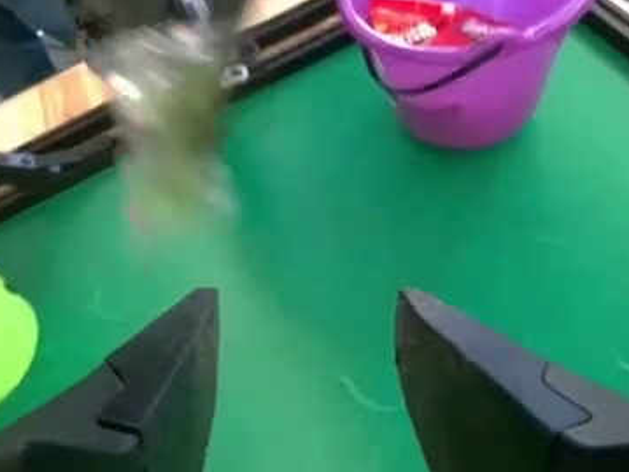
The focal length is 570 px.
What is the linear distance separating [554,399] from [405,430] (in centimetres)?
32.0

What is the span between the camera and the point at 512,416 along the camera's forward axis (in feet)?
0.222

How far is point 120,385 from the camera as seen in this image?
67 millimetres

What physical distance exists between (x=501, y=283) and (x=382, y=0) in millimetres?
225

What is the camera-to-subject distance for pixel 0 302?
0.423m

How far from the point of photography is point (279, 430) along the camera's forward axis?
385mm

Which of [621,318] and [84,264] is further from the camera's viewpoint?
[84,264]

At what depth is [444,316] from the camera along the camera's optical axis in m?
0.093

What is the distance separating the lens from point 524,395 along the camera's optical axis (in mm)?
68

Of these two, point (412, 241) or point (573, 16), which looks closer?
point (573, 16)

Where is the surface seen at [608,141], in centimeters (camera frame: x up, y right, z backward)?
(7.2, 22.1, -44.6)

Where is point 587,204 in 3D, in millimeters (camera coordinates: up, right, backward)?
(23, 194, -423)

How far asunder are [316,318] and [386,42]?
0.197 metres

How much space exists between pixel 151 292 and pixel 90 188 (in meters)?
0.148

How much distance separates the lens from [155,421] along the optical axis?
63mm

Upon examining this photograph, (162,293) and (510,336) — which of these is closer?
(510,336)

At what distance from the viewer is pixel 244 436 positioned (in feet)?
1.272

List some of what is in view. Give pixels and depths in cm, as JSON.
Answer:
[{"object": "purple bucket", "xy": [466, 100], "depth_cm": 39.0}]
